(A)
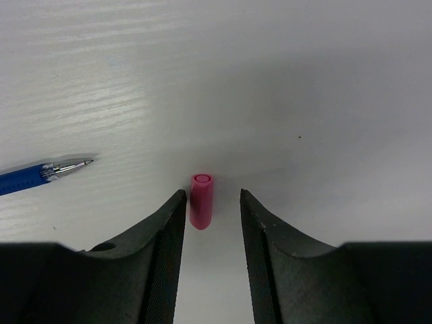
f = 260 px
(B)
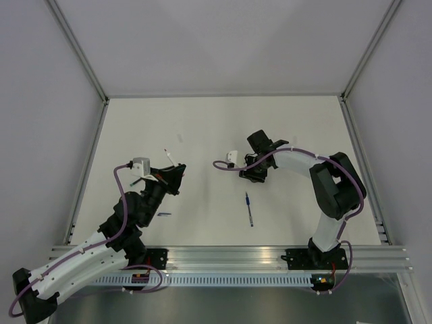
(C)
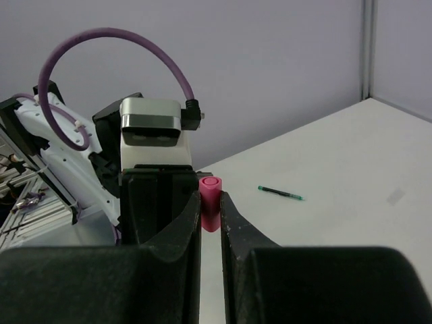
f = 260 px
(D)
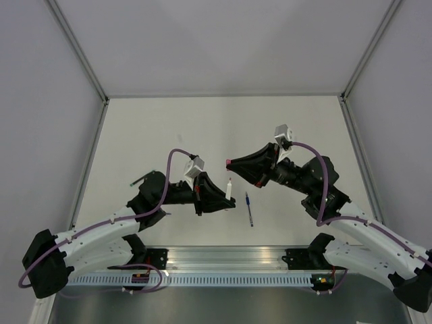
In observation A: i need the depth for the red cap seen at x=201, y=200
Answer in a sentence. It's 14.6 cm away.
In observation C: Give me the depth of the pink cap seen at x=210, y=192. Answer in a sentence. Its depth is about 13.9 cm.
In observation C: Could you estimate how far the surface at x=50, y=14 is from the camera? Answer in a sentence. The surface at x=50, y=14 sits about 57.1 cm away.
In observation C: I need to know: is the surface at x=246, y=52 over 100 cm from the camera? no
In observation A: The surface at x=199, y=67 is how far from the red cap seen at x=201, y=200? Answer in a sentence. My estimate is 7.0 cm.
